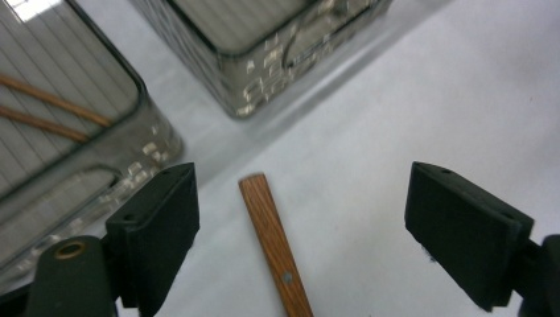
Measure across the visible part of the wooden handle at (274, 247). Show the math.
Physical span ≈ 1.5 cm
Endpoints: (263, 251), (288, 243)
Span in pixels = √((288 − 263)² + (251 − 243)²) = 26 px
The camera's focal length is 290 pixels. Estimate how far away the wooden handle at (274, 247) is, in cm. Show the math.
Distance = focal length × physical span / span in pixels = 290 × 1.5 / 26 = 16.7 cm
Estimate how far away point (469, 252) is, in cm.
7.2
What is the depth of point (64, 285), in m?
0.052
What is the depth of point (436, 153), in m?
0.196
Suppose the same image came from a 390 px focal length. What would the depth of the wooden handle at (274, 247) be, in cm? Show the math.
Distance = focal length × physical span / span in pixels = 390 × 1.5 / 26 = 22.5 cm
